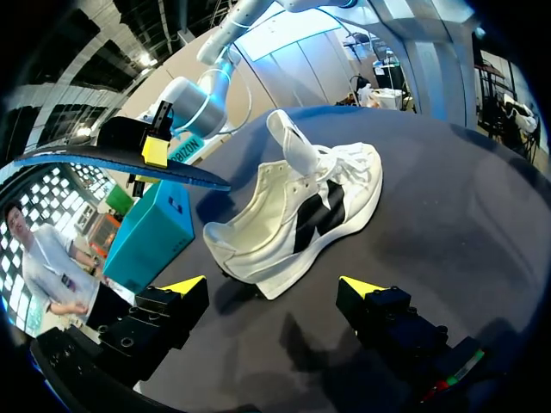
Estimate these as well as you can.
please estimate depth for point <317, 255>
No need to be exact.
24 centimetres.
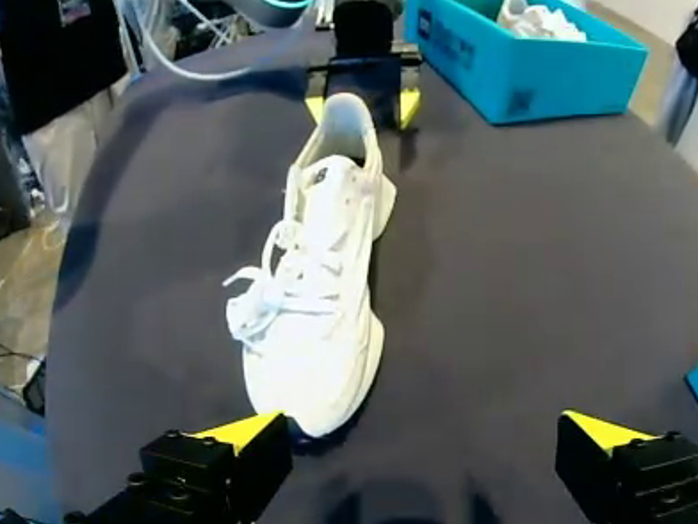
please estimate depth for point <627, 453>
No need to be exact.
6 centimetres.
